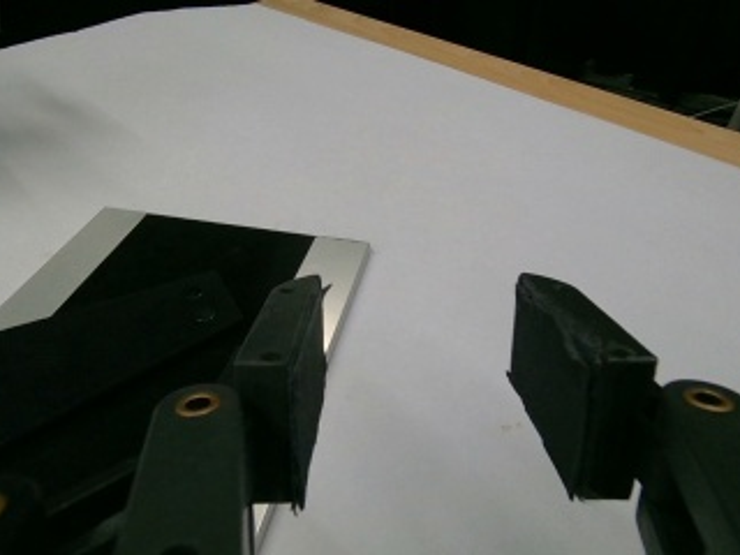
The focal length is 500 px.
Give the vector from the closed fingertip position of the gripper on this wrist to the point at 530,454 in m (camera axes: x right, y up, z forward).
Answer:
(0.048, -0.058, 0.069)

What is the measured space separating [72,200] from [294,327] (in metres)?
0.286

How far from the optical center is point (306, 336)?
8.2 centimetres

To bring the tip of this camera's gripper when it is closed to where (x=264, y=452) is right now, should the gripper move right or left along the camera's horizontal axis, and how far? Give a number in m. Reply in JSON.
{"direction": "left", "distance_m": 0.026}

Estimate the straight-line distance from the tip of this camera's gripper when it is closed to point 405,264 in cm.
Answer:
14.4

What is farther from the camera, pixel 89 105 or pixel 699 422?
pixel 89 105

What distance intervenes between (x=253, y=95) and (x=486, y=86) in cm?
18.9

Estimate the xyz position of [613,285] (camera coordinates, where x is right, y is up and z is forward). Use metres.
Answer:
(0.119, -0.004, 0.242)

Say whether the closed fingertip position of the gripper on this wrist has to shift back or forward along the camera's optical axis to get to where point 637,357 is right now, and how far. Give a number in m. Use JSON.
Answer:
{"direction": "back", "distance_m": 0.042}

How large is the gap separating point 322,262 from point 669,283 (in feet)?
0.561

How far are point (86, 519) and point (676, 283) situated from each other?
0.851 ft

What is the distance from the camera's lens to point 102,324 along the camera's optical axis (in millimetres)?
226

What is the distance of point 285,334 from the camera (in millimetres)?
80

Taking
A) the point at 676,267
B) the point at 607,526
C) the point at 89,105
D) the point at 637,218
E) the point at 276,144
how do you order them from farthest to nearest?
the point at 89,105, the point at 276,144, the point at 637,218, the point at 676,267, the point at 607,526

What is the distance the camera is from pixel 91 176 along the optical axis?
0.324m

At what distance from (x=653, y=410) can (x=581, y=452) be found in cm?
1.2

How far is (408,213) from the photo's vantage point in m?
0.286

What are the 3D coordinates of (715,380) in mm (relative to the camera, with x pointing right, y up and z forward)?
(141, -42, 202)

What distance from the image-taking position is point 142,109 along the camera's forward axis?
0.388 metres

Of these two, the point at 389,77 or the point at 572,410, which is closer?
the point at 572,410

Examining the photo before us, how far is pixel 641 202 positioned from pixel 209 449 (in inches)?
11.67

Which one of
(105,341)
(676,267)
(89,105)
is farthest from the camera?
(89,105)

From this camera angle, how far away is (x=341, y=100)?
393mm

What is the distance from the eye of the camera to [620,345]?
0.074 meters

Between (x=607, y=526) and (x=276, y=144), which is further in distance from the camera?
(x=276, y=144)

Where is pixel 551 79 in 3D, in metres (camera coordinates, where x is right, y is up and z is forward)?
(0.159, 0.174, 0.437)

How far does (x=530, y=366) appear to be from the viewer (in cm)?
9.6
